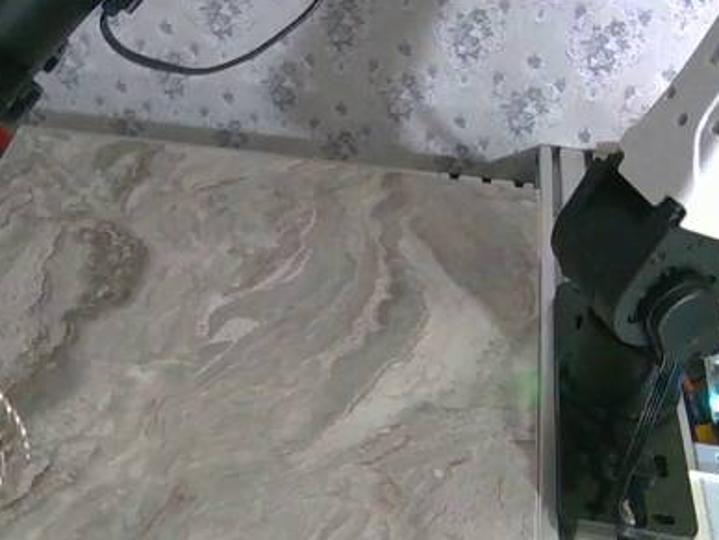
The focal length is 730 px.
What's the camera depth reading for the surface at (527, 119)? A rough figure will do. Reply in plain English.
Answer:
Looks like 69 cm.
Estimate how far from the lens the surface at (315, 431) is. A rough figure will do. Reply in plain English.
Answer:
Around 42 cm.
Is it more than 24 cm from the camera to the surface at (414, 270)? (Y/N)
Answer:
Y
The surface at (508, 462) vs the surface at (490, 229): is the first one farther from the camera? (Y/N)
Answer:
N
How far do you reckon the surface at (527, 119) is from the surface at (430, 368)? A rough figure will do. Reply in plain English.
Answer:
roughly 32 cm
From the camera, how far is the surface at (323, 249)? A rough figure will do. Reply in plain English.
Answer:
Close to 56 cm.
